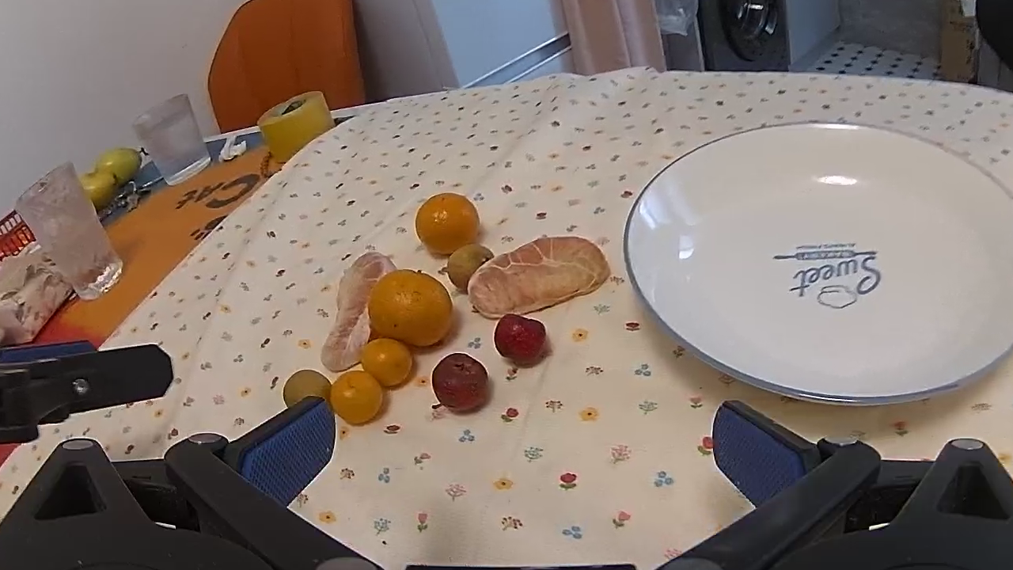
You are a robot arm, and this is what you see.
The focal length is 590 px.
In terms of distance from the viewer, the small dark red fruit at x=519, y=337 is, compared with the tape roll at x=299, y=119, closer.
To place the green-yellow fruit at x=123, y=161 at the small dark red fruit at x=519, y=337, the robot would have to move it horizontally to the right in the image.
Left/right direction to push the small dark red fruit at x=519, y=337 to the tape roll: left.
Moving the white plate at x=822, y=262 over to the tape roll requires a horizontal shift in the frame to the left.
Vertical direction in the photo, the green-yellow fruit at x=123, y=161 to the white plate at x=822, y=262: down.
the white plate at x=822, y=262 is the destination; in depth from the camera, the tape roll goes closer
